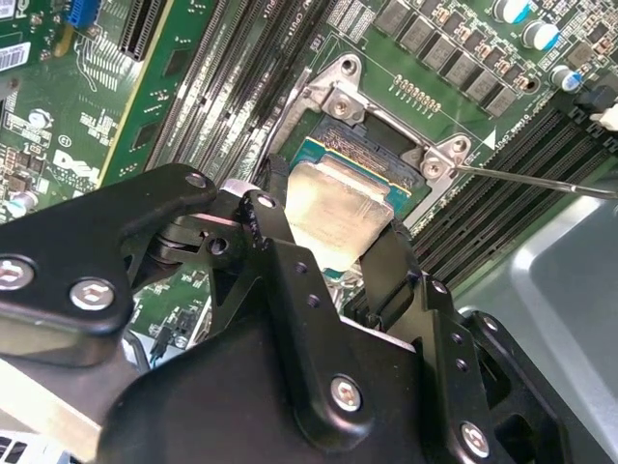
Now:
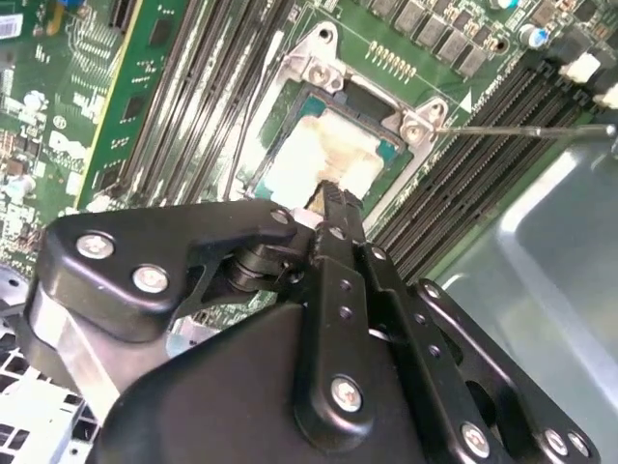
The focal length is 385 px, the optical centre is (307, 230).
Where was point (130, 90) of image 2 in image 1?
[142, 119]
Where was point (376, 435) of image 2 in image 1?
on the gripper
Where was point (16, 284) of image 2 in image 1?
hidden
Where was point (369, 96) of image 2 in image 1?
[390, 129]
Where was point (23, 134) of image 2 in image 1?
[26, 151]
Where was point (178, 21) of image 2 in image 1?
[194, 48]
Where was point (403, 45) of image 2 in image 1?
[429, 80]
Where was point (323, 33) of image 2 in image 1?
[346, 64]
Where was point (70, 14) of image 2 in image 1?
[80, 34]
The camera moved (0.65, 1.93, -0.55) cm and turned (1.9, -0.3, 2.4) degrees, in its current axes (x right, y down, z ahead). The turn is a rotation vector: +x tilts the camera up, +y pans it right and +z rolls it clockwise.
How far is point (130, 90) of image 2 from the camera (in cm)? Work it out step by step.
Same point in image 1: (142, 119)
Lens distortion: small
Corrected for the turn = (142, 119) rotated by (-1.9, 0.3, -2.4) degrees = (142, 140)
Parallax in y = 140 − 90 = 50 px
Pixels from centre = 140 − 230 = -90 px
Depth = (focal length × move down − pixels from centre × move ahead) / parallax = (385 × 1.93 − (-90) × (-0.55)) / 50 = (743.05 − 49.5) / 50 = 693.55 / 50 = 13.9 cm
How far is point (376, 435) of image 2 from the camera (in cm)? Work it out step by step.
Same point in image 1: it moves with the camera, so can't triangulate
Depth ≈ 6.5 cm
